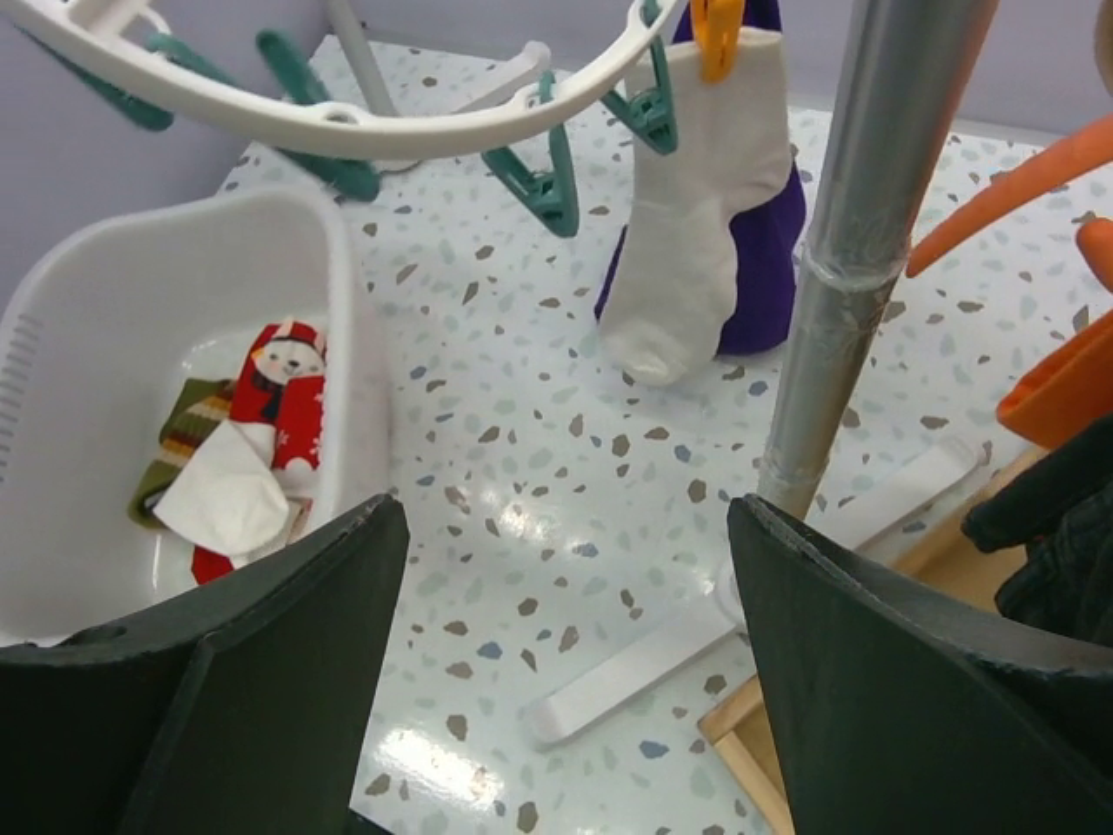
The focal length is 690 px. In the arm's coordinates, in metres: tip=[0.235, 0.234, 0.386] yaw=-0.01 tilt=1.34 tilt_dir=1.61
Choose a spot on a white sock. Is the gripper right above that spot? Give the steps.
White sock: pixel (673, 294)
Going straight down, the gripper lands at: (674, 683)
Gap right in the image ~ 0.023 m
Gap up in the image ~ 0.224 m
Image right, in the arm's axes = (cos(yaw), sin(yaw)) = (cos(-0.01), sin(-0.01)) = (1.000, -0.010)
Image up, in the arm's axes = (-sin(yaw), cos(yaw)) = (0.010, 1.000)
Move = gap right * image right + gap up * image up = 0.023 * (1.000, -0.010) + 0.224 * (0.010, 1.000) = (0.025, 0.224) m
Target = tip + move = (0.235, 0.234) + (0.025, 0.224) = (0.260, 0.458) m
Distance to move = sqrt(0.025**2 + 0.224**2) = 0.225 m
Lined up (within 0.02 m)? 0.225 >= 0.02, so no
